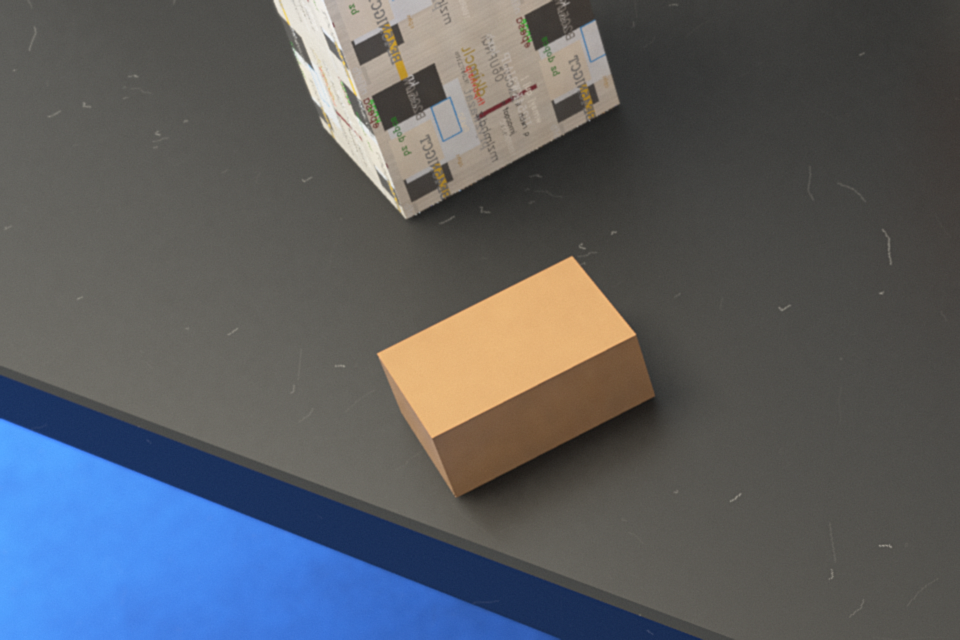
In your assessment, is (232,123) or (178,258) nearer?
(178,258)

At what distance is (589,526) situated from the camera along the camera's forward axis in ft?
2.026

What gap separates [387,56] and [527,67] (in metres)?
0.049

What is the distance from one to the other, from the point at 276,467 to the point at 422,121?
0.123m

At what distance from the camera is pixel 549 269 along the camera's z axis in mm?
663

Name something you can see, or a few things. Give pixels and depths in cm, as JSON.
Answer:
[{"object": "block", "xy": [516, 375], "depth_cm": 63.4}]

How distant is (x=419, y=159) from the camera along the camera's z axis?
72.8 centimetres

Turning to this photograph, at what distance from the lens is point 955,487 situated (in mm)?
593

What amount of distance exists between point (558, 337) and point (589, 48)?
13.1 centimetres

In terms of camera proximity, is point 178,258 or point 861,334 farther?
point 178,258

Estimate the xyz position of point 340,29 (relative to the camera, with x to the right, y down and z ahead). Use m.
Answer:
(-0.041, -0.086, 0.691)

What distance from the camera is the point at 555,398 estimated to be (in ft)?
2.079

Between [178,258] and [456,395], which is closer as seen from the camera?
[456,395]

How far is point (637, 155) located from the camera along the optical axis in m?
0.730

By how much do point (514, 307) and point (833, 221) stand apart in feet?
0.329

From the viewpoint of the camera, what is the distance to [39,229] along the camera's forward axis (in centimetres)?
79.0

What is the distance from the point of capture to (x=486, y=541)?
62.4 centimetres

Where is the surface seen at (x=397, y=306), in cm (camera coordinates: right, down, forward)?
(-2.5, -0.4, 70.7)
